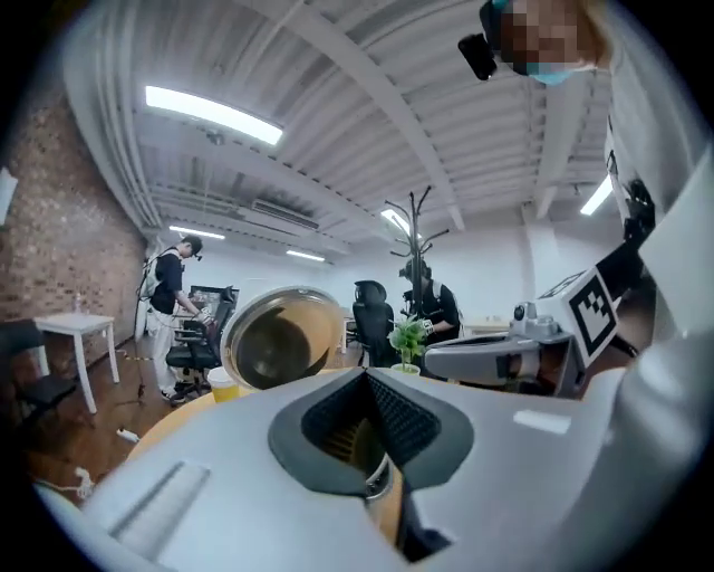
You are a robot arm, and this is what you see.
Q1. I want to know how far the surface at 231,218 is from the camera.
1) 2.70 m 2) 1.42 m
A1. 1

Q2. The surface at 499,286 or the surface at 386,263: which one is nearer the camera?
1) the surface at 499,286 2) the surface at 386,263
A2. 1

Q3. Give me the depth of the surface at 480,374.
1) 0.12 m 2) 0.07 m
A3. 1

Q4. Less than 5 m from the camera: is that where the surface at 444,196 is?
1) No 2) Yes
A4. 2

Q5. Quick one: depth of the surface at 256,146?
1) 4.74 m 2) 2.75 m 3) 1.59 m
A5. 3

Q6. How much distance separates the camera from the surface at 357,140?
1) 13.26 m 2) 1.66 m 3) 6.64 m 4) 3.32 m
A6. 2

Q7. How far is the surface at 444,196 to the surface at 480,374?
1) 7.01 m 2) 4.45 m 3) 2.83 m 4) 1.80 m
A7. 3

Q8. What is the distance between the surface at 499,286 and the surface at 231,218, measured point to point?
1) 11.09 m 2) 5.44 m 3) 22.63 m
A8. 2

